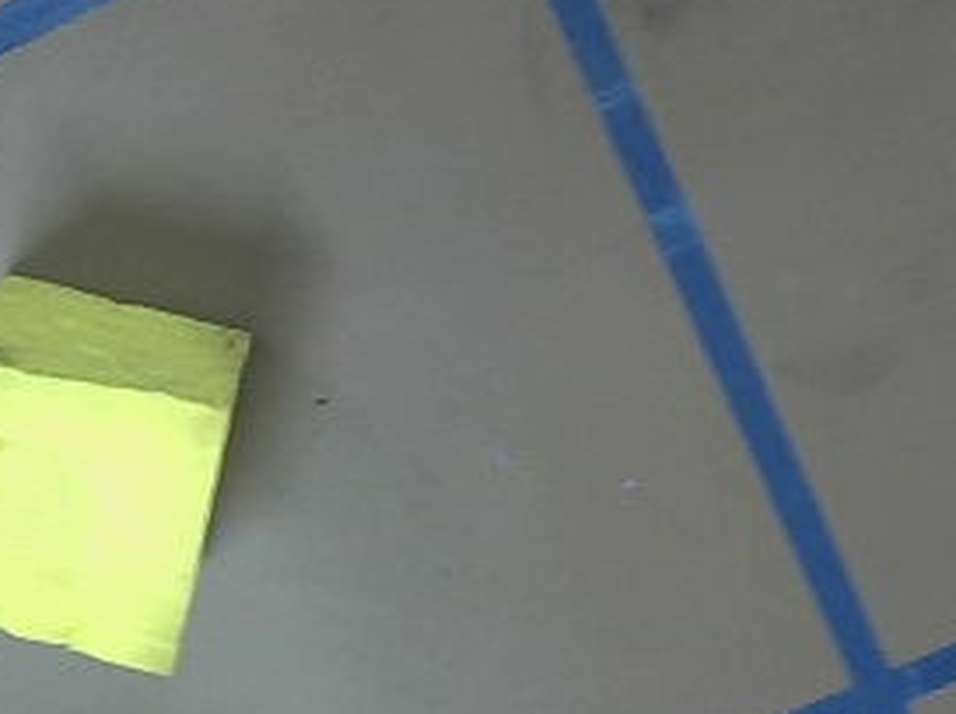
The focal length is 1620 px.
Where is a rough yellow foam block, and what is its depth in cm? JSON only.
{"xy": [82, 411], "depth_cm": 33.3}
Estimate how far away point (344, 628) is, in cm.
40.8
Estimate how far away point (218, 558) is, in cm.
40.3
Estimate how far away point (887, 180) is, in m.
0.380
